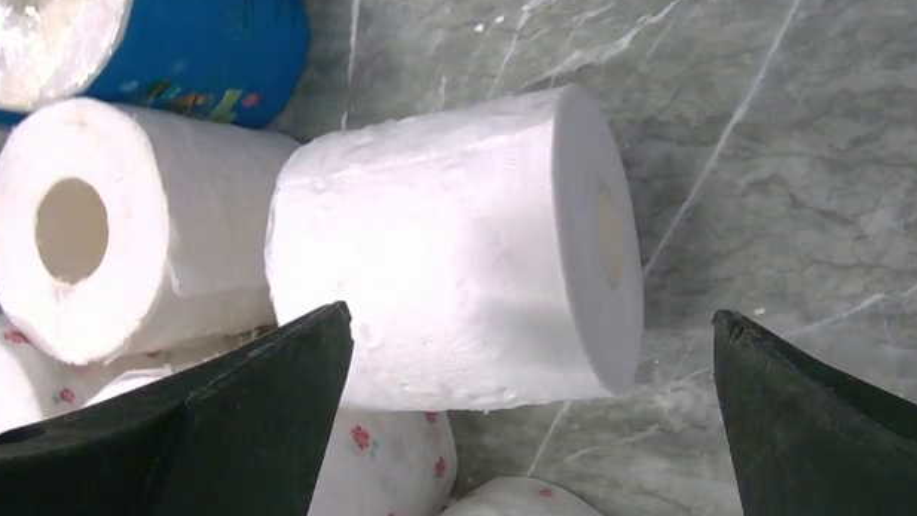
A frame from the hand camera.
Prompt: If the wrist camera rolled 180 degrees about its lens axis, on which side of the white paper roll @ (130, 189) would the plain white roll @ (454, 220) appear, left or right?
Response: left

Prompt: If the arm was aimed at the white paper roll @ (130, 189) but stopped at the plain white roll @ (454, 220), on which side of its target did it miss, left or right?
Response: right

